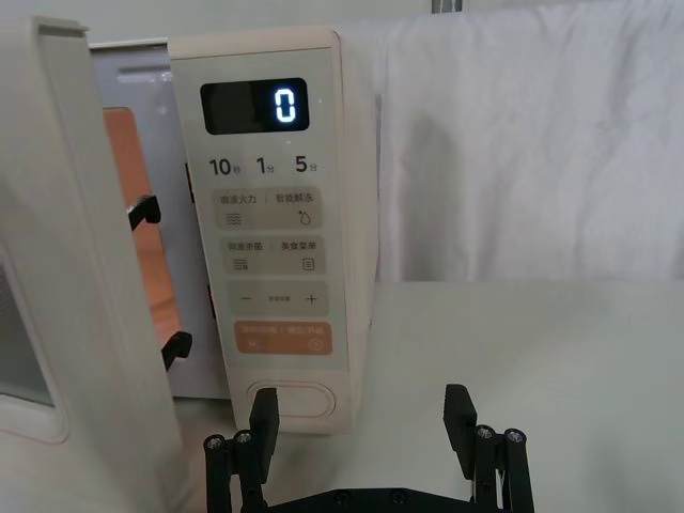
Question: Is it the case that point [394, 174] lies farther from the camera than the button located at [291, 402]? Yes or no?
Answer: yes

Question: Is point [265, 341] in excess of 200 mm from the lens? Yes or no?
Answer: yes

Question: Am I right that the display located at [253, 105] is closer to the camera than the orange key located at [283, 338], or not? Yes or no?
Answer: yes

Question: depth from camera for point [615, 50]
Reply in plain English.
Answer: 474 mm, roughly.

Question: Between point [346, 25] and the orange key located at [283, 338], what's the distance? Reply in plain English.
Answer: About 421 mm, straight-line.

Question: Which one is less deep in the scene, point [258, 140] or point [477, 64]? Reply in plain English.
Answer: Point [258, 140] is closer.

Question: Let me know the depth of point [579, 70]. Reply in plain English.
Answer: It's roughly 486 mm from the lens.

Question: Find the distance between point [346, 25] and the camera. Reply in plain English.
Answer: 508 mm.

